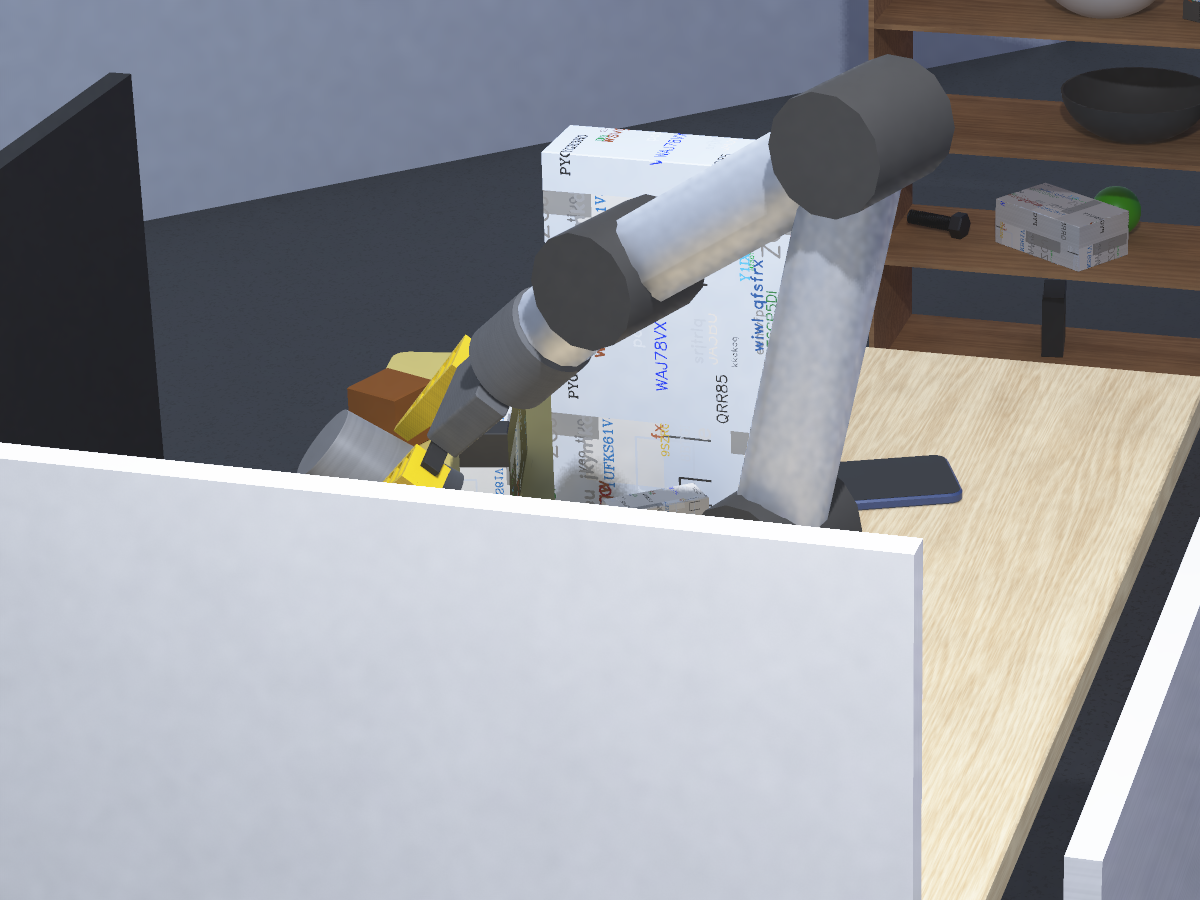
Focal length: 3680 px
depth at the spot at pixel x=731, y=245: 7.3 feet.
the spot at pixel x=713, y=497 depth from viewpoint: 8.5 feet.
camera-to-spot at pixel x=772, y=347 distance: 7.3 feet.
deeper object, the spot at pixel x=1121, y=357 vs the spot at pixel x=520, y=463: The spot at pixel x=1121, y=357.
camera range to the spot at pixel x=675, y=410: 8.5 feet.
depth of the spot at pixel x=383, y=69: 18.5 feet.
